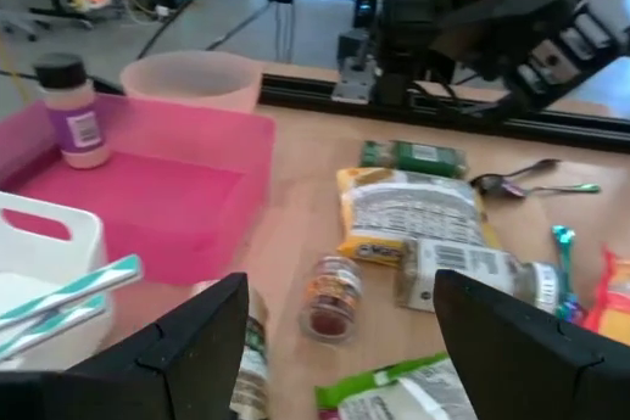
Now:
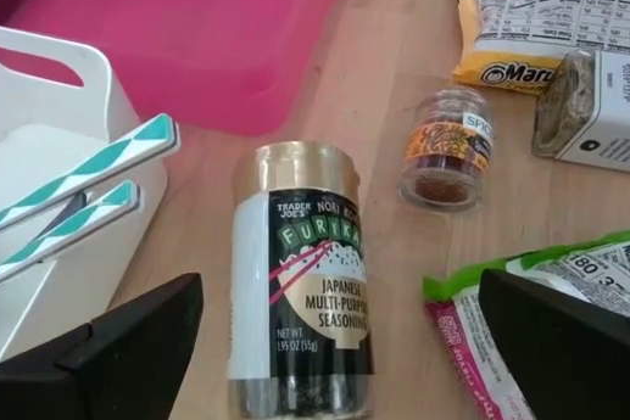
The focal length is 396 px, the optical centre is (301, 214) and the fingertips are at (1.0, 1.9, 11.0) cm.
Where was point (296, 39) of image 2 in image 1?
[232, 220]
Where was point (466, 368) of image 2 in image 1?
out of view
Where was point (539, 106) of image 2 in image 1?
[396, 273]
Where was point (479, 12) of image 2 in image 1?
[353, 213]
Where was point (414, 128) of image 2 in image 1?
[310, 281]
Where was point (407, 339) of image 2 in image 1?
out of view
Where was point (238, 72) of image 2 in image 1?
[189, 234]
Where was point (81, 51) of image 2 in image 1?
[79, 215]
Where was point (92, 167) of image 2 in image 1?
[72, 288]
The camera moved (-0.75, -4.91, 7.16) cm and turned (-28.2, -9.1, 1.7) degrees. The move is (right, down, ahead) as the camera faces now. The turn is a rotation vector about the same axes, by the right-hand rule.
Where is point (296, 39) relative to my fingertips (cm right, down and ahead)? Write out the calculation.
Same point in image 1: (232, 220)
Lens distortion: small, but there's too little parallax to triangulate reliably
Depth by eye ≈ 21.2 cm
Right of the camera = (x − centre x) × depth ÷ focal length = (296 − 301) × 21.2 ÷ 396 = -0.3 cm
Down from the camera = (y − centre y) × depth ÷ focal length = (39 − 214) × 21.2 ÷ 396 = -9.4 cm
Offset = (right, down, depth) − fingertips = (-0.3, -9.4, 21.2) − (1.0, 1.9, 11.0) = (-1.3, -11.3, 10.2) cm
Between the fingers? no
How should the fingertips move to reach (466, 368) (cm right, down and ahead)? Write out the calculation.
Same point in image 1: out of view, so can't triangulate
Depth by eye ≈ 16.6 cm
Right of the camera = (x − centre x) × depth ÷ focal length = (466 − 301) × 16.6 ÷ 396 = 6.9 cm
Down from the camera = (y − centre y) × depth ÷ focal length = (368 − 214) × 16.6 ÷ 396 = 6.5 cm
Offset = (right, down, depth) − fingertips = (6.9, 6.5, 16.6) − (1.0, 1.9, 11.0) = (5.9, 4.6, 5.6) cm
Between the fingers? no
